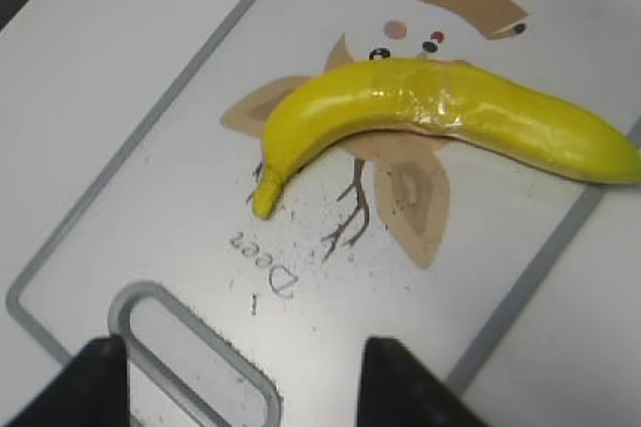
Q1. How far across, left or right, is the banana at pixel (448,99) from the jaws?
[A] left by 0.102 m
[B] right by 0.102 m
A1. [B]

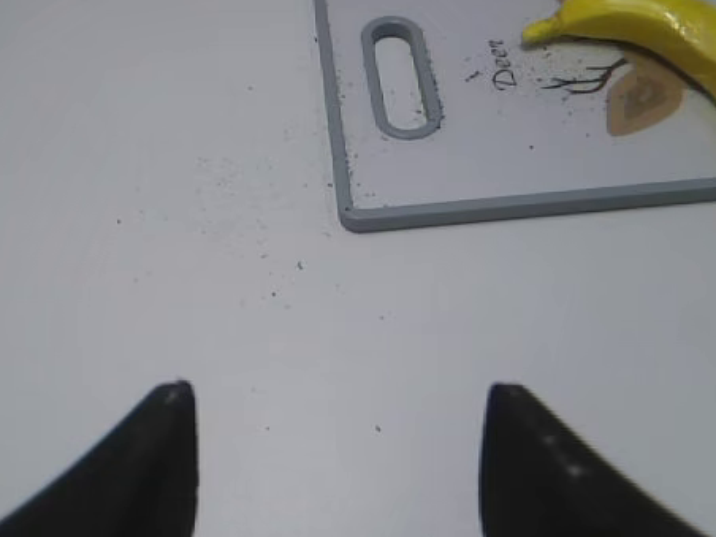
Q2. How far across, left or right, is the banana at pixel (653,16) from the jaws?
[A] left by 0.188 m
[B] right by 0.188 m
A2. [B]

